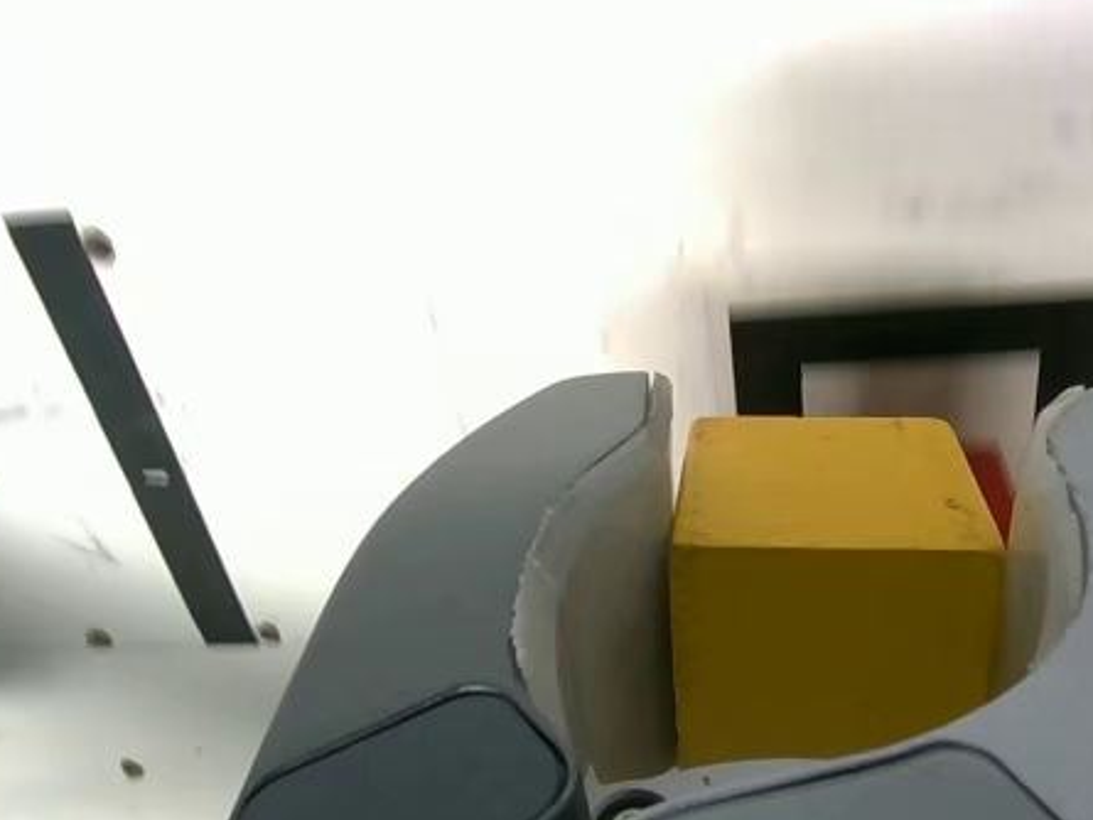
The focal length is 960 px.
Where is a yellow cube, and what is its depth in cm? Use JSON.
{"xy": [838, 558], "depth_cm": 11.2}
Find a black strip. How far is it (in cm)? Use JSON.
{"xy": [47, 244], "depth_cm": 25.7}
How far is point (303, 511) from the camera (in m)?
0.296
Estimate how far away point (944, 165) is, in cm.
22.6
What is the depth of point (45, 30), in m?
0.228
